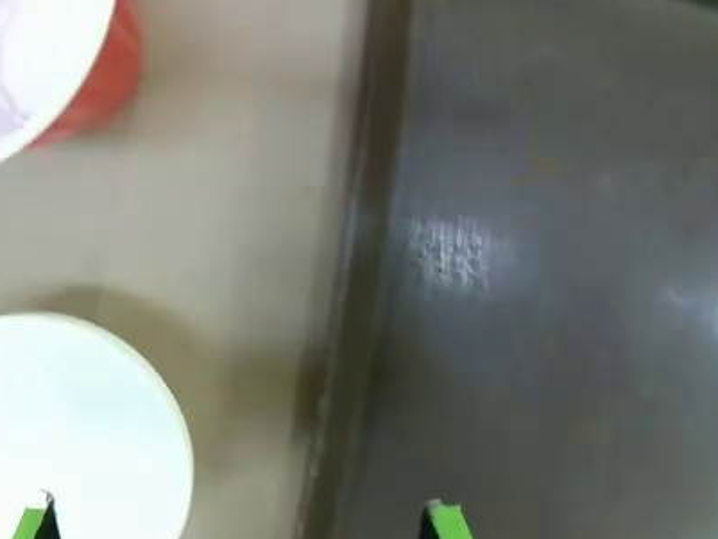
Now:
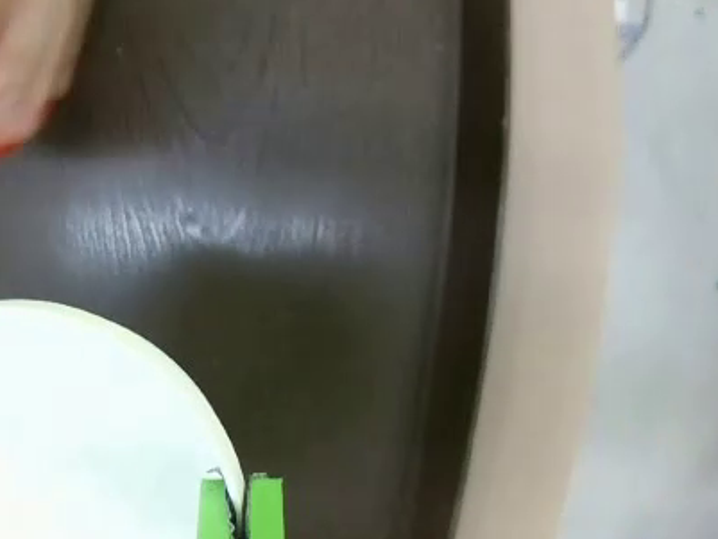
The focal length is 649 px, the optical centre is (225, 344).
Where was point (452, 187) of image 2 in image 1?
out of view
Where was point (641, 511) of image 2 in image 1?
hidden
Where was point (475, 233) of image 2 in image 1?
out of view
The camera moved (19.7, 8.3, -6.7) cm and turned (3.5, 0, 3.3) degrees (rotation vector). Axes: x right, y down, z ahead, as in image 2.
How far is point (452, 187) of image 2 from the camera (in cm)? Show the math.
In image 1: out of view, so can't triangulate
Estimated depth ≈ 28.9 cm
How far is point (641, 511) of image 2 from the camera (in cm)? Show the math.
In image 1: hidden, so can't triangulate
Estimated depth ≈ 125.4 cm
